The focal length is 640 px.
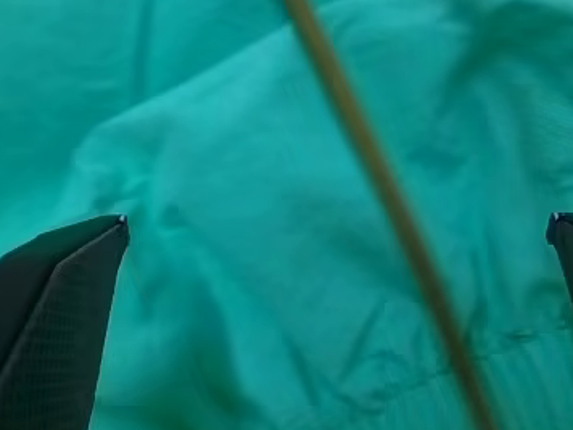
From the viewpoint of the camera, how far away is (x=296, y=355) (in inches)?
4.45

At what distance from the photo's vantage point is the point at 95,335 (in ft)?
0.30

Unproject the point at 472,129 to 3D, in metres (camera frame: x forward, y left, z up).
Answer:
(0.112, -0.033, 0.015)

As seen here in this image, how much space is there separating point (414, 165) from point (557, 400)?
0.05 metres

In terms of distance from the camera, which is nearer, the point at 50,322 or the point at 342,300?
the point at 50,322

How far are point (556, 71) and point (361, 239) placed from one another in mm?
45

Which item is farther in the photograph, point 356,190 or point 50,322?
point 356,190

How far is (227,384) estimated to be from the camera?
11.3 centimetres

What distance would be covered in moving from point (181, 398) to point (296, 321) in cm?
2.4

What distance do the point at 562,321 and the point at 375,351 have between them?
0.03 metres

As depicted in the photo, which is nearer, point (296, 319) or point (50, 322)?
point (50, 322)

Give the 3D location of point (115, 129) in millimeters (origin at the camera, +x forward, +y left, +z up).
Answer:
(118, 32, 16)

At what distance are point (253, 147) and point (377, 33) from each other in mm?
30

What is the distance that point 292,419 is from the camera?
0.11m

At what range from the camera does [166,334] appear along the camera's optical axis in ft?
0.37

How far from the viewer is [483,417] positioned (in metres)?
0.11

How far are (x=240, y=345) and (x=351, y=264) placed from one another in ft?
0.08

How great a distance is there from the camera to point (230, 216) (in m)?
0.11

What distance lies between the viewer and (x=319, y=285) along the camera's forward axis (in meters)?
0.11

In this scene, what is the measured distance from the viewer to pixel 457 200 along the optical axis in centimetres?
11.2

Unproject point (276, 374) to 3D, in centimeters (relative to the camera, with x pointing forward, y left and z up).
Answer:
(11.3, 0.2, -2.8)
